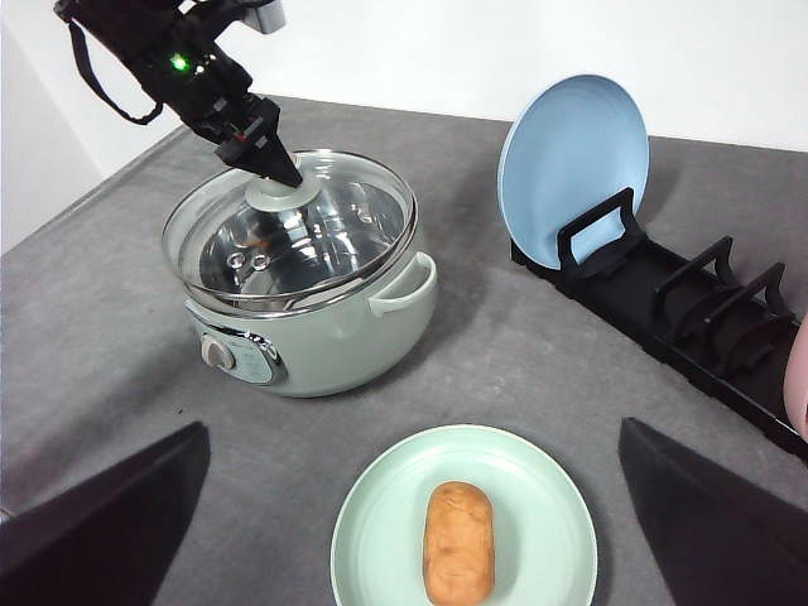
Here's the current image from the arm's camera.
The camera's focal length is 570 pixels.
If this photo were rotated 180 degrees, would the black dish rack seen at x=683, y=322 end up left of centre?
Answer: yes
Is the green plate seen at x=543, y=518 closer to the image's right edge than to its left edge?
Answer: yes
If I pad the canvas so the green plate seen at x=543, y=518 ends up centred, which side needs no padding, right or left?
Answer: left
